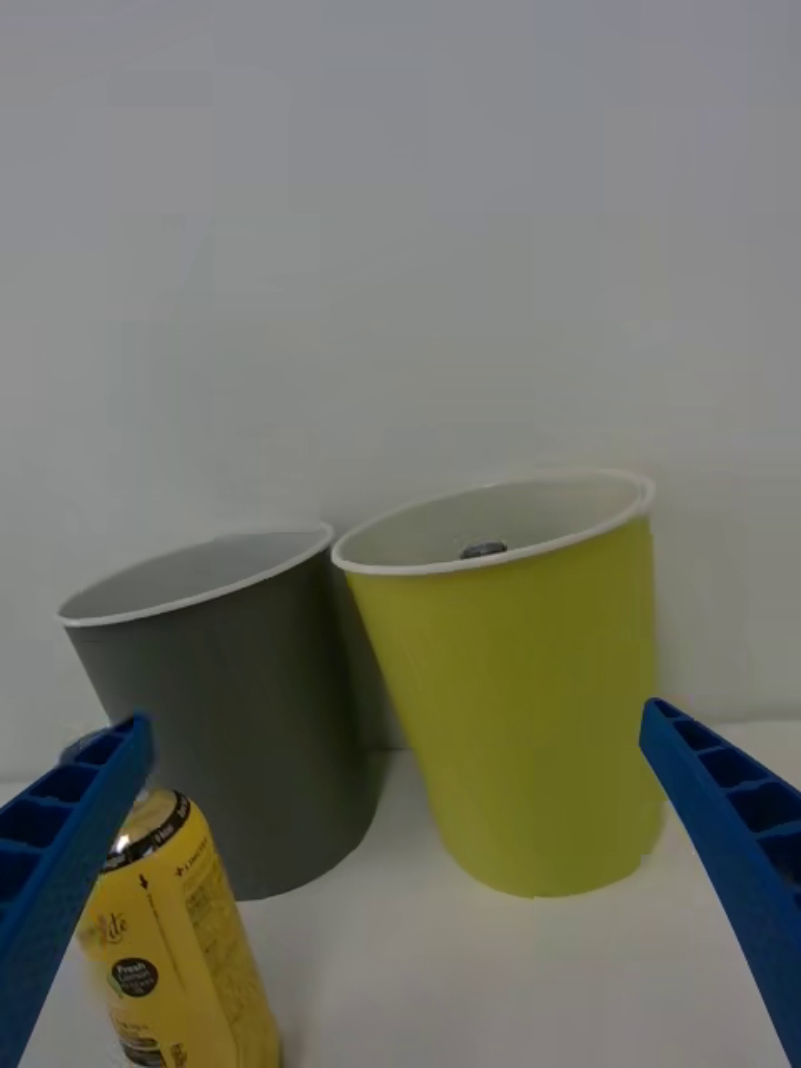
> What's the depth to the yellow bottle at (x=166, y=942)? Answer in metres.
0.264
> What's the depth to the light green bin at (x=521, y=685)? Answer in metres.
0.354
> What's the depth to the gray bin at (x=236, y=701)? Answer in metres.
0.410
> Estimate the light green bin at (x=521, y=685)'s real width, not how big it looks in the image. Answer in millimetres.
165
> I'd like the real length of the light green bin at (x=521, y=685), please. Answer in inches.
10.9
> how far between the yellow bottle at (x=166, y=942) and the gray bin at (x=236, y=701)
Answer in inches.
6.2
